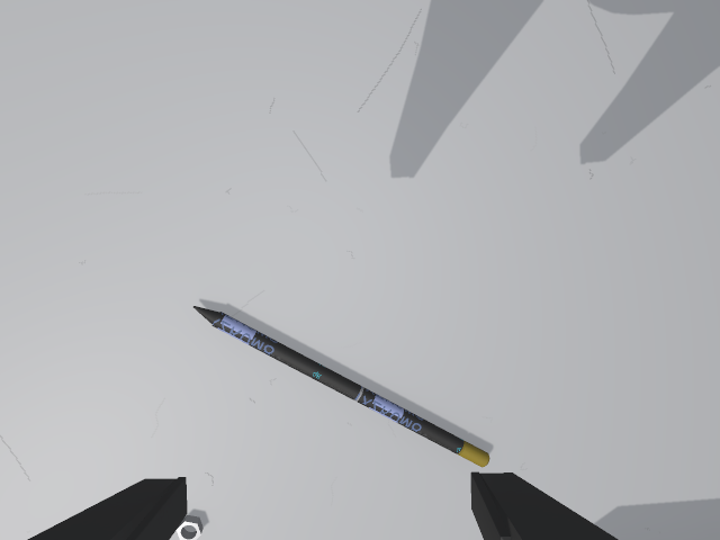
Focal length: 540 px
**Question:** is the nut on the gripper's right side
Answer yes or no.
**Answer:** no

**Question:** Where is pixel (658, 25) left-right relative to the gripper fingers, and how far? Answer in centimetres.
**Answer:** 13.0 to the right

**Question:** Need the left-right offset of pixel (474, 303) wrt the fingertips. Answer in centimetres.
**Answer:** 5.5 to the right

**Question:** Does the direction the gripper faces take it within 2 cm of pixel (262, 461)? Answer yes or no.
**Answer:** no

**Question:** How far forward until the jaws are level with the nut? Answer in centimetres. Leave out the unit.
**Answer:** 11.7

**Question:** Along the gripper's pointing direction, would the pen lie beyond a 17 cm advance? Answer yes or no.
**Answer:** no

